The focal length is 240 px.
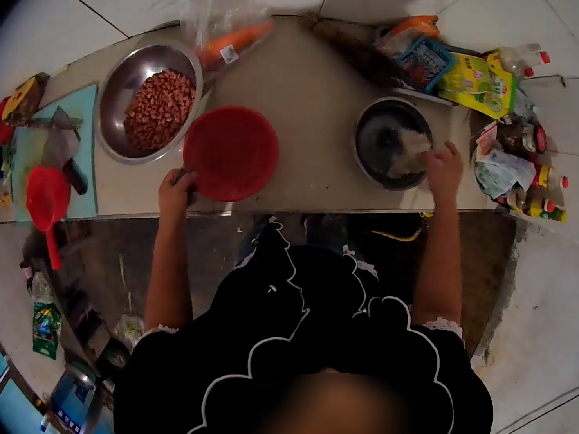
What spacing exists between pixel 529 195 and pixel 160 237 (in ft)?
3.094

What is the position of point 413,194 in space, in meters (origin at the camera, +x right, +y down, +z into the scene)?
(0.316, -0.060, 0.559)

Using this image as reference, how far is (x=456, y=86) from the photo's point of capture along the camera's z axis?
0.429 meters

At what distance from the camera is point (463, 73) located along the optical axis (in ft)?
1.344

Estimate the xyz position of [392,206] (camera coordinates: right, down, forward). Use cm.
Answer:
(25.6, -2.9, 56.3)

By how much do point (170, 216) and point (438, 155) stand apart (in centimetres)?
48.8

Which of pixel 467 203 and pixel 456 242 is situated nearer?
pixel 456 242

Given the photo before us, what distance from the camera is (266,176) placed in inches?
18.25

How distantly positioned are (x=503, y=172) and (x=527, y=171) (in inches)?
3.34

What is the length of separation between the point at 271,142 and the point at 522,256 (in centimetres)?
87.8

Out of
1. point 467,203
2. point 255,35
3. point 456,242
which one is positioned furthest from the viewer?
point 467,203

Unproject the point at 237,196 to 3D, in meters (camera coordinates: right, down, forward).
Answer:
(-0.108, -0.042, 0.498)

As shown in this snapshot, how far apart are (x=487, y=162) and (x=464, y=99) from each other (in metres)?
0.188

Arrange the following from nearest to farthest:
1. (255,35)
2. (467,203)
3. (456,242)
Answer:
(456,242) < (255,35) < (467,203)

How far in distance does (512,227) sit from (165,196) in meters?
0.918

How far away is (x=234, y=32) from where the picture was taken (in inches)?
14.78

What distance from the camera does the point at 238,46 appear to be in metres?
0.414

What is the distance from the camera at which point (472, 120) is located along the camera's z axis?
0.514 meters

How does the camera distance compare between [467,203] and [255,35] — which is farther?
[467,203]

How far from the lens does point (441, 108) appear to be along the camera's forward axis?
20.10 inches

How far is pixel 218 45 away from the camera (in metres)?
0.382

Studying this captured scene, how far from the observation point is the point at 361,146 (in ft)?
1.727
